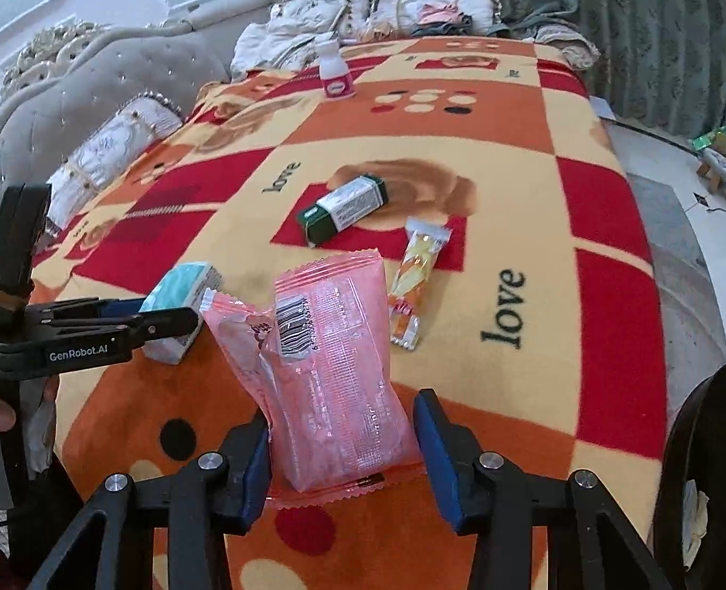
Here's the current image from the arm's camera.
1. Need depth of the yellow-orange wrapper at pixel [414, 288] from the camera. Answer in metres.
0.191 m.
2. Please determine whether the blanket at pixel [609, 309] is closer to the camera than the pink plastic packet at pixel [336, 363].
No.
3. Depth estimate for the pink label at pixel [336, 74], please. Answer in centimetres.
45.3 cm.
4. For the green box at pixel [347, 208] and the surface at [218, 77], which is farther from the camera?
The surface at [218, 77].
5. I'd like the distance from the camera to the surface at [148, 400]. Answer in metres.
0.197 m.
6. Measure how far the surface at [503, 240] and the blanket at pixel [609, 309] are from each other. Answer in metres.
0.089 m.
